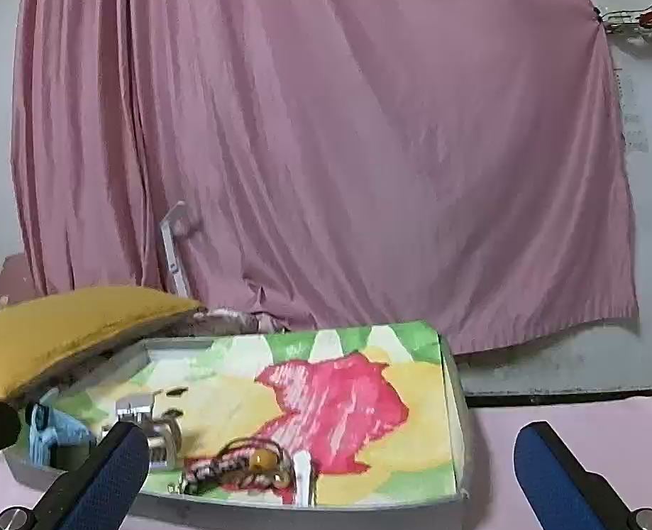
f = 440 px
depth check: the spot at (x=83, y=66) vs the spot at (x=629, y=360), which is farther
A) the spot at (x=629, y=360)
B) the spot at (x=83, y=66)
B) the spot at (x=83, y=66)

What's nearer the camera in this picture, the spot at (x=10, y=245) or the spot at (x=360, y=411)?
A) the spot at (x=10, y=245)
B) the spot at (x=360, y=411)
B) the spot at (x=360, y=411)

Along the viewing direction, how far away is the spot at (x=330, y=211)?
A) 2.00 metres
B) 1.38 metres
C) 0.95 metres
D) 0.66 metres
B) 1.38 metres

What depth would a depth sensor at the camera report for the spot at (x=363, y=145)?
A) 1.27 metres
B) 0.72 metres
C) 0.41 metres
A) 1.27 metres

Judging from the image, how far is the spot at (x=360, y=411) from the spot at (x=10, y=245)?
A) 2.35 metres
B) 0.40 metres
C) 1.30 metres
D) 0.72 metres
A) 2.35 metres

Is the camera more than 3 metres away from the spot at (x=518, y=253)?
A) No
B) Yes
A) No

